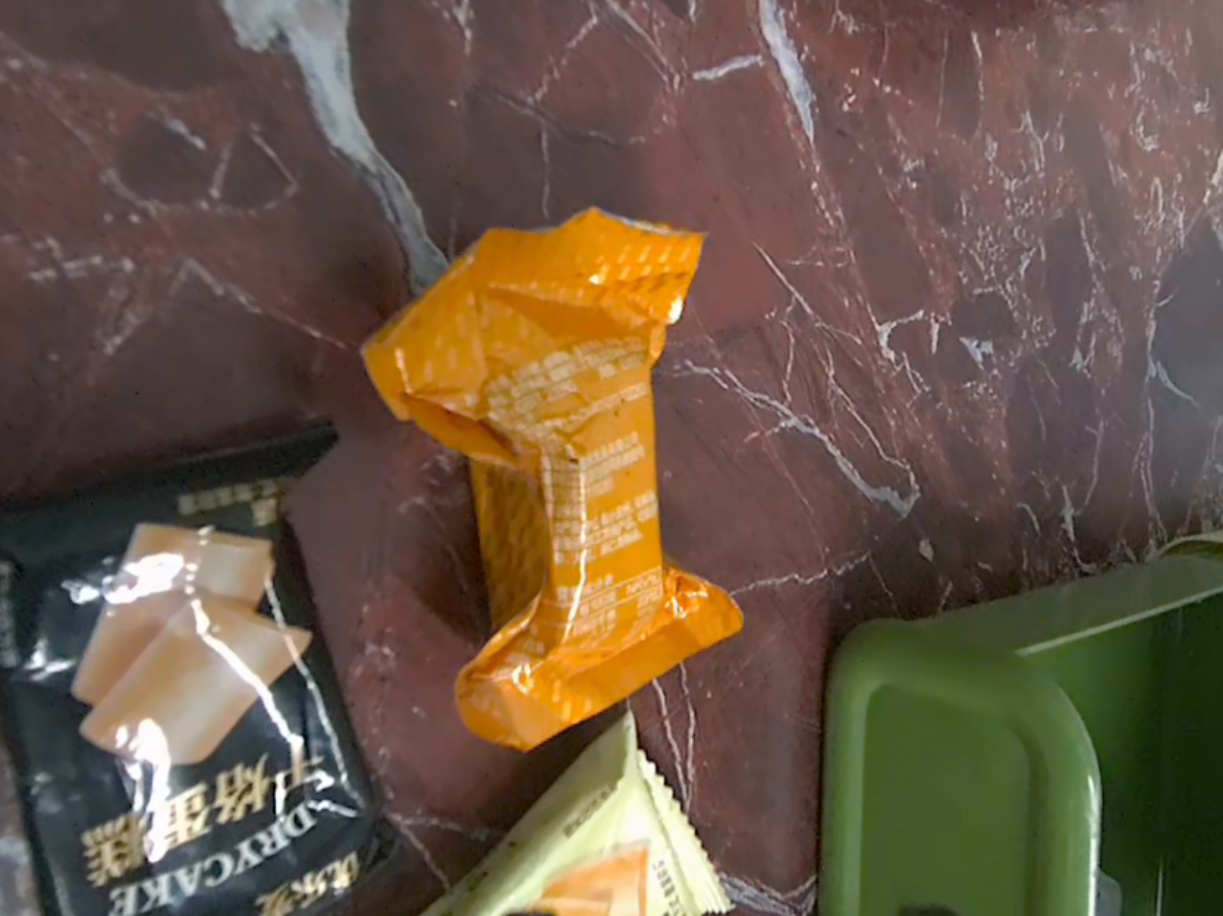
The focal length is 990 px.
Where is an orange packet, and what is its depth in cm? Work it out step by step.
Location: (515, 364)
Opposite edges: (516, 232), (637, 688)
Size in the image = √((637 − 516)² + (688 − 232)²) = 472 px
Real size ≈ 8.4 cm
Depth = focal length × real size / size in the image = 990 × 8.4 / 472 = 17.6 cm
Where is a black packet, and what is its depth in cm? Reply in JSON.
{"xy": [203, 821], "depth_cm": 14.2}
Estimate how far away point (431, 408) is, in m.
0.15
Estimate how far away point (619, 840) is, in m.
0.19
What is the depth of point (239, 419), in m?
0.16
